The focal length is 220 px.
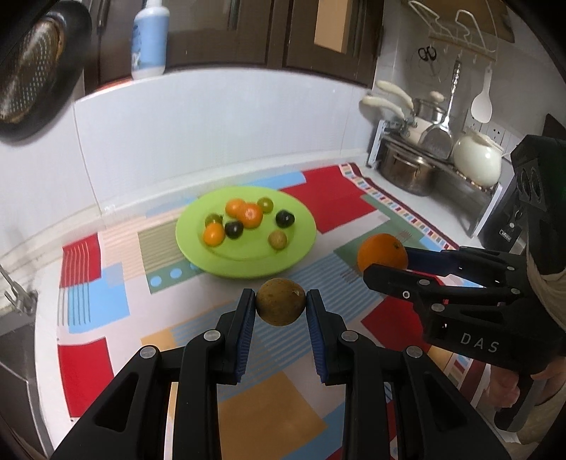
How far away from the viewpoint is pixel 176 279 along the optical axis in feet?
0.857

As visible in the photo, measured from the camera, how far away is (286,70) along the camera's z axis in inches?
14.88

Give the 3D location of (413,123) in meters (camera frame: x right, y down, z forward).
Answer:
(0.368, -0.322, 0.454)

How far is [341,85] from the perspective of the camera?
0.405 m

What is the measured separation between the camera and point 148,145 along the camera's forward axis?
0.280 metres

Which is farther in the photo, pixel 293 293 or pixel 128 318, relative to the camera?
pixel 128 318

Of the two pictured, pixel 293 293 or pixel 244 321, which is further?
pixel 293 293

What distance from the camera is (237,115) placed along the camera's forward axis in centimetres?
33.8

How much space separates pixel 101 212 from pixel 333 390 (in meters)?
0.430

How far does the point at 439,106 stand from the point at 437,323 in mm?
642

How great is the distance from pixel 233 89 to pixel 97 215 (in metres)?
0.321

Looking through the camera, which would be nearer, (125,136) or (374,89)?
(125,136)

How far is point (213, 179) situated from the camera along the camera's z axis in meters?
0.382

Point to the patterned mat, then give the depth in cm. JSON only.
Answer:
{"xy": [318, 198], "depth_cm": 43.9}

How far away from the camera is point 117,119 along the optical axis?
21.9 cm

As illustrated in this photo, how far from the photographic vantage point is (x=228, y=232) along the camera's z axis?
0.311m

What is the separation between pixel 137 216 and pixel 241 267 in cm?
22.3

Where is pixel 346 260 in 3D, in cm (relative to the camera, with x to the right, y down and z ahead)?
(10.0, 3.1, 31.8)
